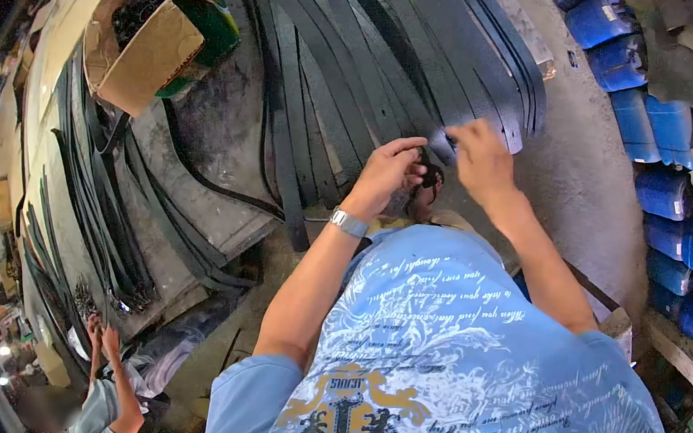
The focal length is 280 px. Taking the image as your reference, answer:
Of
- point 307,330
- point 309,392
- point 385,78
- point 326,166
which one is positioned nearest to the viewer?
point 309,392

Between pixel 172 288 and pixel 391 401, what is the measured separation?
2.351ft

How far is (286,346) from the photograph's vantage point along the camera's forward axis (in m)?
0.322

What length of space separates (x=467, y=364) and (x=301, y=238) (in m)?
0.406

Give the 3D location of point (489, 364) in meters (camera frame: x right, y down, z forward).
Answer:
(0.119, 0.127, 0.191)

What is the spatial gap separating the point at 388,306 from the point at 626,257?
7.336ft

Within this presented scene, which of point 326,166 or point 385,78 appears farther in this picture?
point 326,166

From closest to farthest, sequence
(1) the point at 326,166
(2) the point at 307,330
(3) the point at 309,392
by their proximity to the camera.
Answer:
1. (3) the point at 309,392
2. (2) the point at 307,330
3. (1) the point at 326,166

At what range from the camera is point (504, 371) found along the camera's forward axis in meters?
0.180

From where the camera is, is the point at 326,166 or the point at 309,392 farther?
the point at 326,166

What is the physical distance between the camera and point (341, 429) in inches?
5.93

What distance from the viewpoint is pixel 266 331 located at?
330mm

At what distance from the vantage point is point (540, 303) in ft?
1.017

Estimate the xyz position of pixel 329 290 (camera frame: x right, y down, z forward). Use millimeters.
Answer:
(-24, 97, 359)

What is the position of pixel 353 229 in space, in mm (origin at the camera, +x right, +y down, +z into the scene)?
(9, 17, 374)

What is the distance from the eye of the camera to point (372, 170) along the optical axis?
38.0 cm

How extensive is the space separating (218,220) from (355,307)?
1.361ft

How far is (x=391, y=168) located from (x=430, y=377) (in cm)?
27.3

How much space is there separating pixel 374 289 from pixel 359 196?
12.5 cm

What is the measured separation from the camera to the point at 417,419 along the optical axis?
15.2 centimetres

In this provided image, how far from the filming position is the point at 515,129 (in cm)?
44.8

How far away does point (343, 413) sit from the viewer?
0.535 feet
